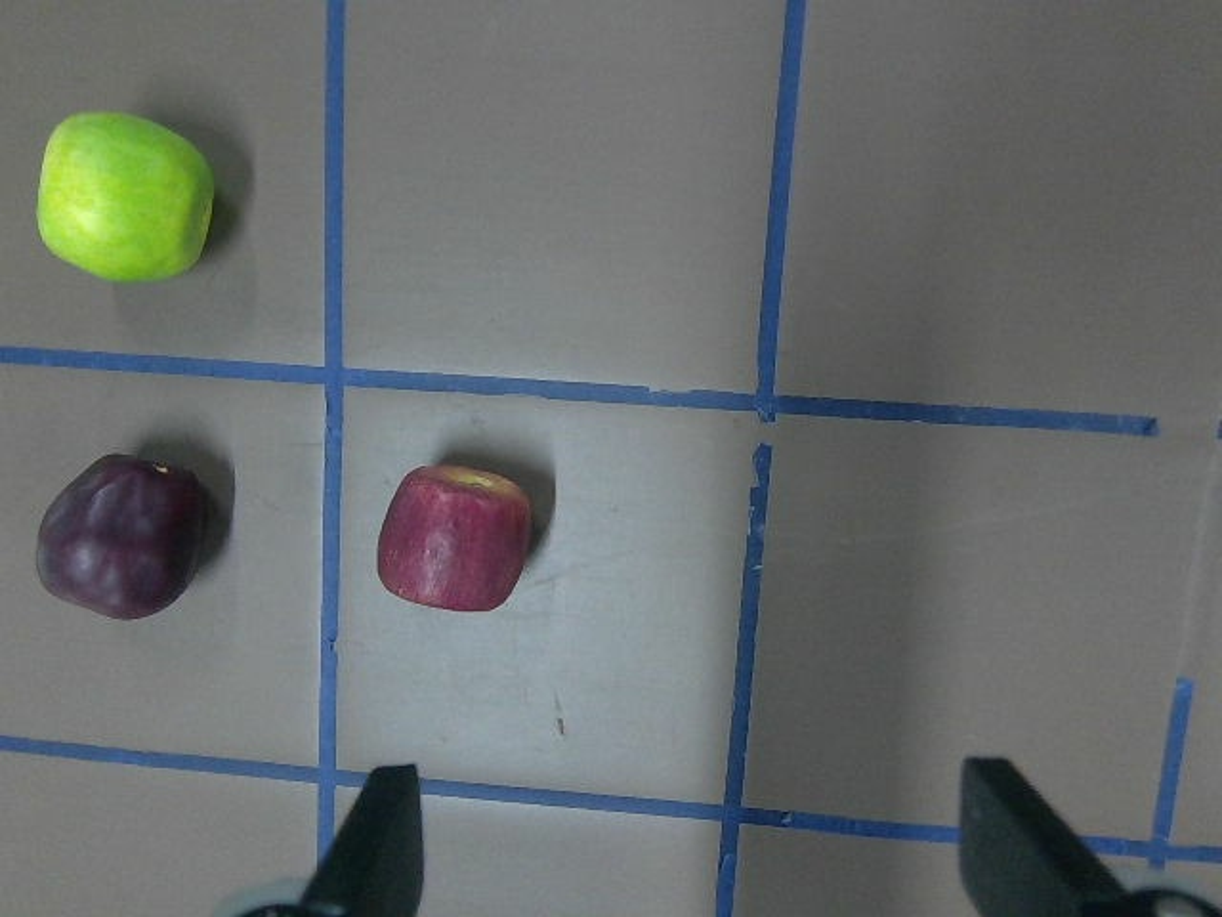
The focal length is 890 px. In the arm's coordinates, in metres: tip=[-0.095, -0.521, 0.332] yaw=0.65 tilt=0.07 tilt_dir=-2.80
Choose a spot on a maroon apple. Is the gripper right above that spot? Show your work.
Maroon apple: pixel (121, 537)
Going straight down, the gripper lands at: (681, 509)
Gap right in the image ≈ -0.286 m
Gap up in the image ≈ -0.003 m
Image right, in the arm's axes = (cos(yaw), sin(yaw)) = (cos(0.65), sin(0.65)) = (0.796, 0.605)
Image up, in the arm's axes = (-sin(yaw), cos(yaw)) = (-0.605, 0.796)
Move = gap right × image right + gap up × image up = -0.286 × (0.796, 0.605) + (-0.003) × (-0.605, 0.796) = (-0.226, -0.175) m
Target = tip + move = (-0.095, -0.521) + (-0.226, -0.175) = (-0.321, -0.696) m
Distance to move = √((-0.226)² + (-0.175)²) = 0.286 m
Lined up (within 0.02 m)? 0.286 ≥ 0.02, so no
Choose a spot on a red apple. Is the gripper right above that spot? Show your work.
Red apple: pixel (455, 541)
Going straight down, the gripper lands at: (681, 509)
Gap right in the image ≈ -0.110 m
Gap up in the image ≈ -0.004 m
Image right, in the arm's axes = (cos(yaw), sin(yaw)) = (cos(0.65), sin(0.65)) = (0.796, 0.605)
Image up, in the arm's axes = (-sin(yaw), cos(yaw)) = (-0.605, 0.796)
Move = gap right × image right + gap up × image up = -0.110 × (0.796, 0.605) + (-0.004) × (-0.605, 0.796) = (-0.085, -0.070) m
Target = tip + move = (-0.095, -0.521) + (-0.085, -0.070) = (-0.180, -0.591) m
Distance to move = √((-0.085)² + (-0.070)²) = 0.110 m
Lined up (within 0.02 m)? 0.110 ≥ 0.02, so no
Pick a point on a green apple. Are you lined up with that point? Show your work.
Green apple: pixel (125, 197)
Going straight down, the gripper lands at: (681, 509)
Gap right in the image ≈ -0.261 m
Gap up in the image ≈ 0.162 m
Image right, in the arm's axes = (cos(yaw), sin(yaw)) = (cos(0.65), sin(0.65)) = (0.796, 0.605)
Image up, in the arm's axes = (-sin(yaw), cos(yaw)) = (-0.605, 0.796)
Move = gap right × image right + gap up × image up = -0.261 × (0.796, 0.605) + 0.162 × (-0.605, 0.796) = (-0.306, -0.029) m
Target = tip + move = (-0.095, -0.521) + (-0.306, -0.029) = (-0.401, -0.550) m
Distance to move = √((-0.306)² + (-0.029)²) = 0.307 m
Lined up (within 0.02 m)? 0.307 ≥ 0.02, so no
